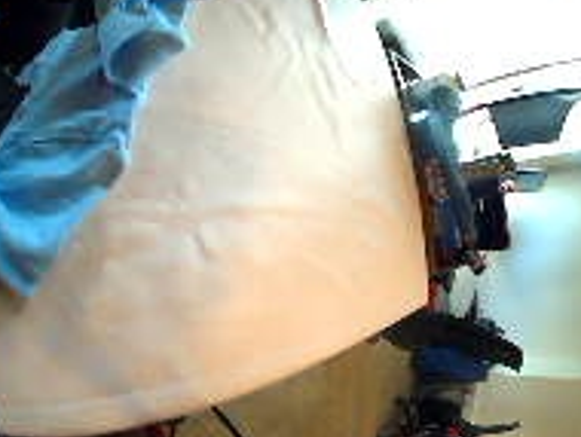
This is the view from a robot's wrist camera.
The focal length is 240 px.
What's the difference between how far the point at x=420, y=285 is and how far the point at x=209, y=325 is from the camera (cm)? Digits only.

21.0

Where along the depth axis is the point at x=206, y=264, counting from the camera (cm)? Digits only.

15.6

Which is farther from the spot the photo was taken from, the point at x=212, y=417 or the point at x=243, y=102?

point at x=212, y=417

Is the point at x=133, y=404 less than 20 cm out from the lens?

Yes

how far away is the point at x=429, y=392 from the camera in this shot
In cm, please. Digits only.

215.0

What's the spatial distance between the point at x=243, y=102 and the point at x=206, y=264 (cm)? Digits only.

14.3

